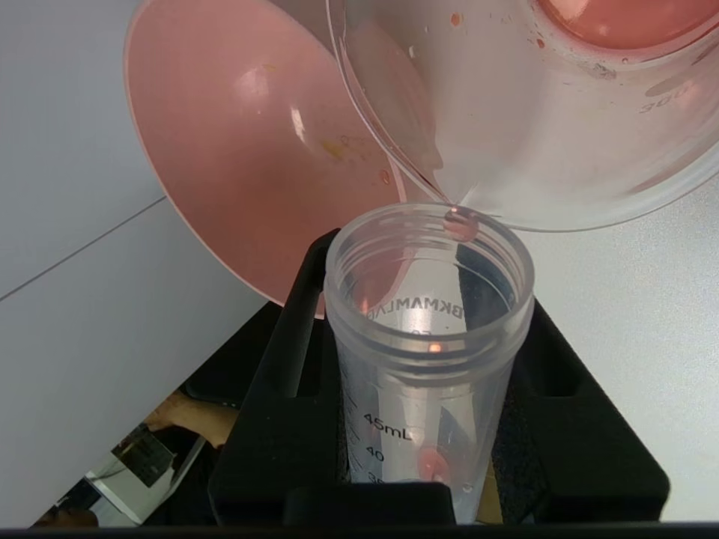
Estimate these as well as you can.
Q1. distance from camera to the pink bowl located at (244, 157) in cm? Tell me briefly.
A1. Looks like 26.3cm.

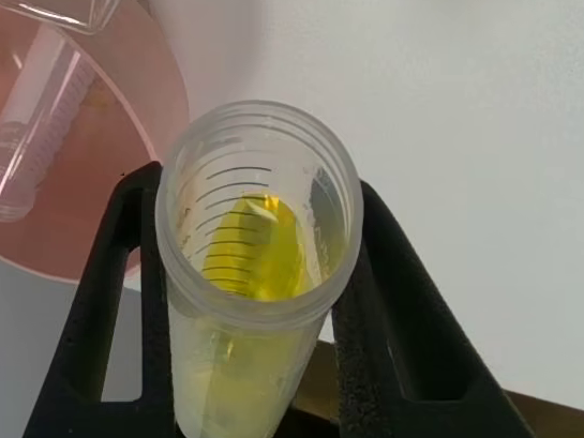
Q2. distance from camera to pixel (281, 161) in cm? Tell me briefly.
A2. Looks like 11.9cm.

